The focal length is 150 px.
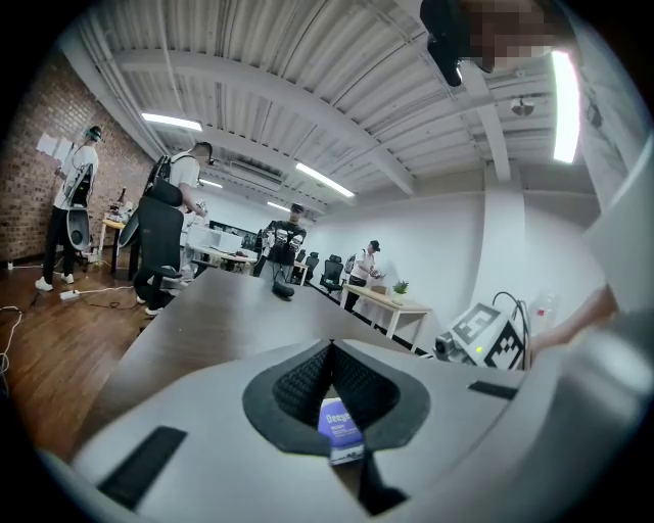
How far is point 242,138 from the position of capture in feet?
7.748

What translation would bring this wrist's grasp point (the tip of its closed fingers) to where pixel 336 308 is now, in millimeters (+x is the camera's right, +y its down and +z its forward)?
(38, 220, 761)

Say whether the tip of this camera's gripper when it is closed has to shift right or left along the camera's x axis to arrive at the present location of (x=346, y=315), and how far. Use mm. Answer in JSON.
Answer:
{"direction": "right", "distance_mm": 89}

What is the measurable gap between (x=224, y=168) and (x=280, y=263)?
3.611 m

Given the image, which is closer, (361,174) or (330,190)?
(361,174)

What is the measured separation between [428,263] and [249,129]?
154.01 inches

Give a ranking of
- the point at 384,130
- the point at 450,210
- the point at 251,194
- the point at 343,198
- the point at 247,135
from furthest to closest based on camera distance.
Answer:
the point at 251,194 → the point at 343,198 → the point at 247,135 → the point at 450,210 → the point at 384,130

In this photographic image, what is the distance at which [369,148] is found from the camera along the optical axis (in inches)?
73.38

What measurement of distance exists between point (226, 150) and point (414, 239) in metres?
4.568

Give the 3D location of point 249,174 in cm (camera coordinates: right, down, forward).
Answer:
(-197.3, -220.3, 331.2)

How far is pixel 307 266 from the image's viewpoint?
3.914 m

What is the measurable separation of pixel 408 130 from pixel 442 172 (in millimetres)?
1064

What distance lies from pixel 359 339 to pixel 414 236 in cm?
249.8

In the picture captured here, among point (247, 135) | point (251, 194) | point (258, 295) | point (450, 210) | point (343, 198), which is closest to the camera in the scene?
point (258, 295)

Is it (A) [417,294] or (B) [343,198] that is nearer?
(A) [417,294]

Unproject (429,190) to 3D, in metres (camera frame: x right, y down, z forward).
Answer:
(1.777, -1.263, 2.295)

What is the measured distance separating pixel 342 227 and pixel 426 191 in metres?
2.321

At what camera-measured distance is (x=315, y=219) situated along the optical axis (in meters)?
5.380

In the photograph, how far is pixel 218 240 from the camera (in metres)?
1.771

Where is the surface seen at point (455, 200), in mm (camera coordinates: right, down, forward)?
(1990, -968, 1936)

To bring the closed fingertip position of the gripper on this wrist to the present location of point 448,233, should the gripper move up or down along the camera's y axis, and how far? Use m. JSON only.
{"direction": "up", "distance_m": 0.492}

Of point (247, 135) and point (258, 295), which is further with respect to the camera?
point (247, 135)

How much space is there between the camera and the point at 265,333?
0.397 metres

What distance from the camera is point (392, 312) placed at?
257.4cm

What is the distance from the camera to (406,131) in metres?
1.493

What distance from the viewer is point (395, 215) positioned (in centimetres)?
286.5

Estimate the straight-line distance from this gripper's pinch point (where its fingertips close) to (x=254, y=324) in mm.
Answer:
414
